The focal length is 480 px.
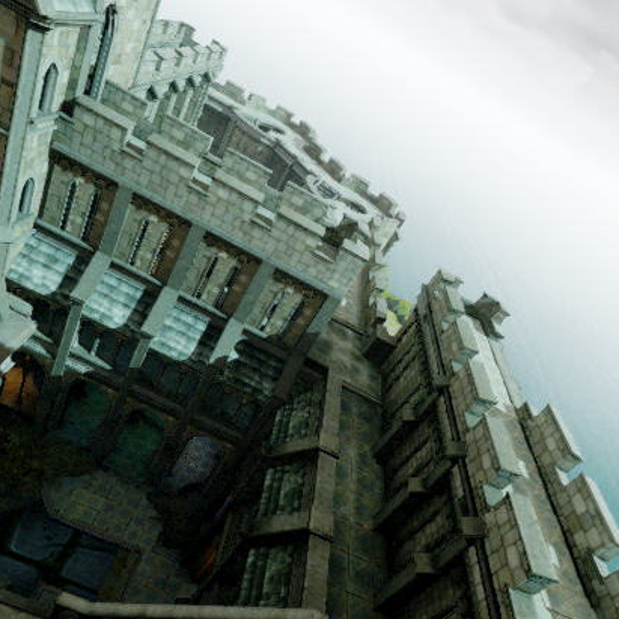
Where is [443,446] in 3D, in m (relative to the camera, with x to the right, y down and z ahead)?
(4.66, 4.80, 16.80)

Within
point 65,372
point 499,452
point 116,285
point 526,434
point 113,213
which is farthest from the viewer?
point 65,372

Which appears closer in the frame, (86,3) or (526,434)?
(86,3)

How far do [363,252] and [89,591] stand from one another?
19.0 m

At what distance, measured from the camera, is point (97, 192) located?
19535 millimetres

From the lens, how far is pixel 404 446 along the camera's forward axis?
19.5m

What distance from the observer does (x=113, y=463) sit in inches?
1000

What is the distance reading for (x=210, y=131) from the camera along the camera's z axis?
5394 cm

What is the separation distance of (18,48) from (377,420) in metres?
19.5

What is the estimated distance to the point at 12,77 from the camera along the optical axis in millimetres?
15317

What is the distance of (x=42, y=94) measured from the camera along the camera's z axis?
17107 mm

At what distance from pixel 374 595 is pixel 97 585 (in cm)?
1340

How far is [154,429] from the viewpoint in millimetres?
28364

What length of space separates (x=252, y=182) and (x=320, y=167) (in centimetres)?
3088

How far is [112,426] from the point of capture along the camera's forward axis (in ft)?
77.4

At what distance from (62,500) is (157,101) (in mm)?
22567

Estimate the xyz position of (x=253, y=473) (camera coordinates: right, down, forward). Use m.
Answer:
(-2.28, 6.71, 19.41)

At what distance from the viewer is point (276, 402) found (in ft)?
72.5

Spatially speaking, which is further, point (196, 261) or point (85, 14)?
point (196, 261)

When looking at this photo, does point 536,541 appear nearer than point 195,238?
Yes

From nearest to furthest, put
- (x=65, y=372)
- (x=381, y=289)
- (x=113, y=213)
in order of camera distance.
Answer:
(x=113, y=213) → (x=65, y=372) → (x=381, y=289)

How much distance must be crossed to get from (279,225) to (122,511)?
1658 centimetres

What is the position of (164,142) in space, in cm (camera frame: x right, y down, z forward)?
(-555, -638, 1849)
